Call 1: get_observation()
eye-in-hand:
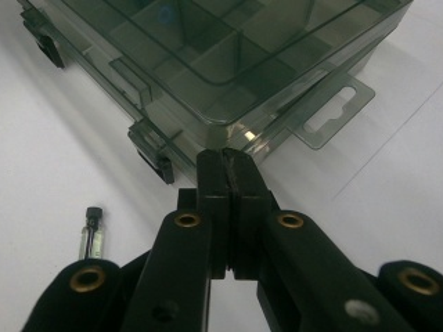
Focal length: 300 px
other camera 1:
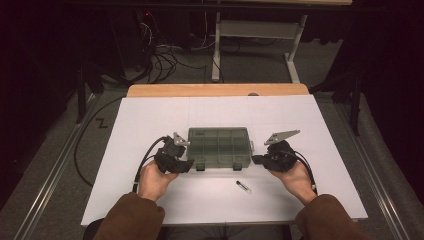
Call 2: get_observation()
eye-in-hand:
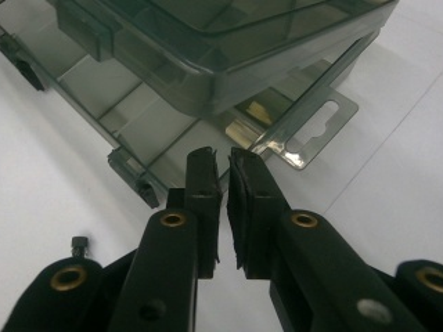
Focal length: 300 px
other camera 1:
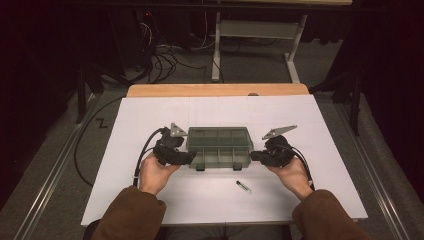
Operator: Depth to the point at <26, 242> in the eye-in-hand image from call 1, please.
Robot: 15 cm.
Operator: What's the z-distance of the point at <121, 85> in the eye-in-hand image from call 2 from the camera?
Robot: 18 cm.
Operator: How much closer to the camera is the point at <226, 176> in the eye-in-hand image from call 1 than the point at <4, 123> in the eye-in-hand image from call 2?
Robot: 10 cm.
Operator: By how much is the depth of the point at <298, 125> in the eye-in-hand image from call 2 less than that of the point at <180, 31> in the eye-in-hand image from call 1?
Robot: 5 cm.
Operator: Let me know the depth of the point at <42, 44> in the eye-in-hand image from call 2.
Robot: 17 cm.
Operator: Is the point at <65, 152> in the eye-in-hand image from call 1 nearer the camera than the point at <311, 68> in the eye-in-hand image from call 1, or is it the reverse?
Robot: The point at <311, 68> in the eye-in-hand image from call 1.
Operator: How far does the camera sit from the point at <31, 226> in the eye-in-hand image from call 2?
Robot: 16 cm.
